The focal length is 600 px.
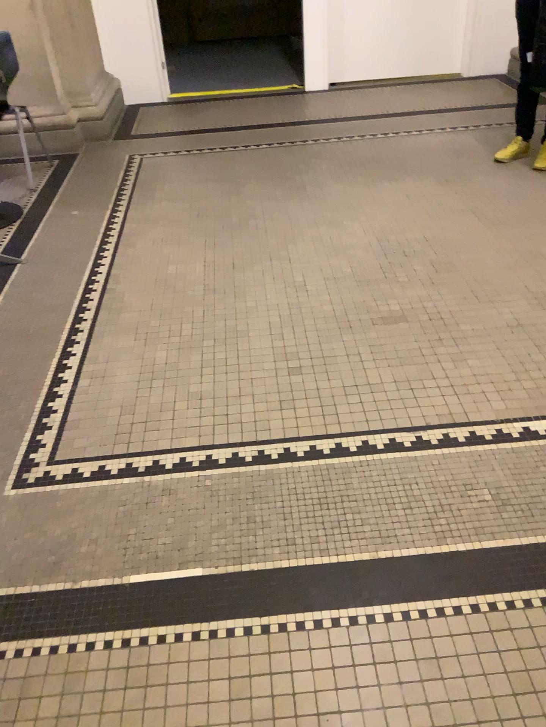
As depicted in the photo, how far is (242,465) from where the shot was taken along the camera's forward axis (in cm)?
175

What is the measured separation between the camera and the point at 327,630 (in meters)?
1.32

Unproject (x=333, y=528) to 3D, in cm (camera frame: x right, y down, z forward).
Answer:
(16, 45, 155)

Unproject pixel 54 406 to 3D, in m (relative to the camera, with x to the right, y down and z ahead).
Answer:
(-0.73, 0.17, 2.01)

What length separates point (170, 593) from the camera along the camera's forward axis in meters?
1.42

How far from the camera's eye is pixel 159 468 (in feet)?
5.78

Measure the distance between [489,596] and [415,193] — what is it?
7.99 ft

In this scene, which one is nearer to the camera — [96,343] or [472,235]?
[96,343]

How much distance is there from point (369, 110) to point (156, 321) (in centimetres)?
311

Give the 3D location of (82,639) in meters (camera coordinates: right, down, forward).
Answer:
(-0.42, 0.63, 1.34)

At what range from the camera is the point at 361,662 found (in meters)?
1.27

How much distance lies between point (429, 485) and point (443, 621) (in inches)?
15.9

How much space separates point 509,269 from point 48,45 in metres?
3.36

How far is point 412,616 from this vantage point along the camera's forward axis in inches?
52.3

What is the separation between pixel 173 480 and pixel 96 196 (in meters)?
2.37

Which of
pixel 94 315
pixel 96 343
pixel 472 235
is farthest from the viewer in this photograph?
pixel 472 235

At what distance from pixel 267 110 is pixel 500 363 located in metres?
3.54

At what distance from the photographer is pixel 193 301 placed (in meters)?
2.51

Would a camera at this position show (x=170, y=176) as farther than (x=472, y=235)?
Yes

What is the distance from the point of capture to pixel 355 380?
203cm

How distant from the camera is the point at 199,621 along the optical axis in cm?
135

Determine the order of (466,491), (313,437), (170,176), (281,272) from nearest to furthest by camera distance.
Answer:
(466,491) → (313,437) → (281,272) → (170,176)
